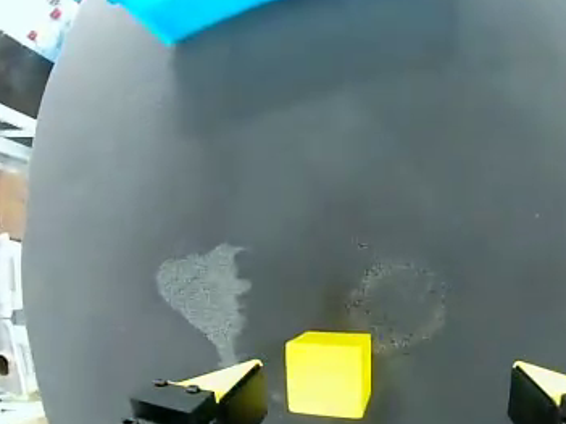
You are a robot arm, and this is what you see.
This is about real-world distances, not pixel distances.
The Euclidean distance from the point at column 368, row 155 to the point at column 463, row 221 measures 0.055 metres.
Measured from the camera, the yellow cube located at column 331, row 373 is 0.117 metres away.
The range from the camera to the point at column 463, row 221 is 0.135 metres.
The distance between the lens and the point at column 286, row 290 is 0.160 metres.
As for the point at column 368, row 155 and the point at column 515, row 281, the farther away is the point at column 368, row 155.
